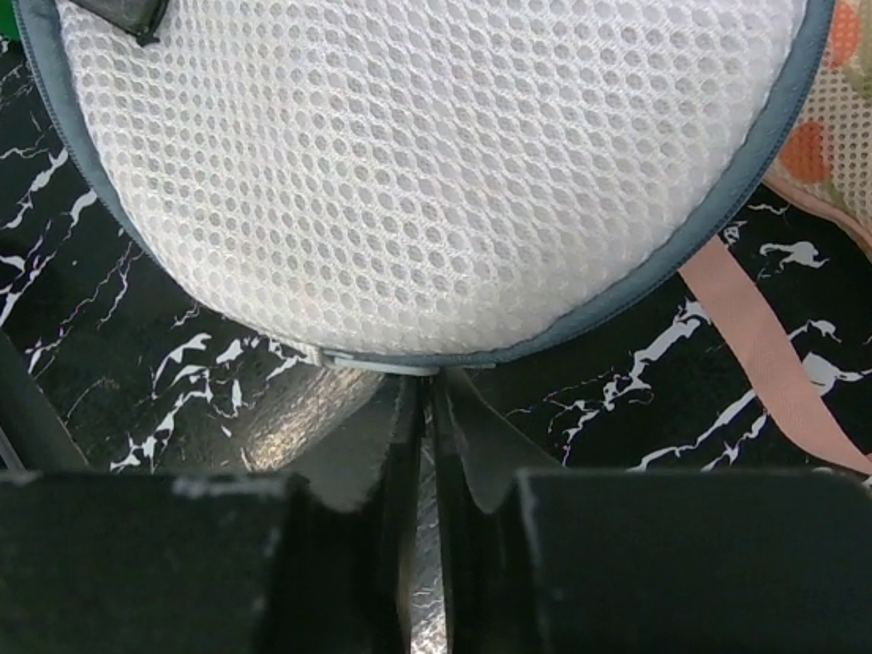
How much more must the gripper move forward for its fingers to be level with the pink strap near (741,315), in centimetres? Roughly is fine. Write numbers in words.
six centimetres

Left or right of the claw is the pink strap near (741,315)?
right

